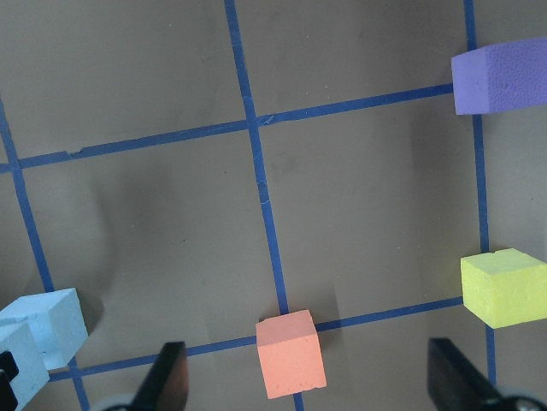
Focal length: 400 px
How far would my fingertips travel in a straight line to get to the blue block @ 52,314? Roughly is fine. Reply in plain English. -> 13 inches away.
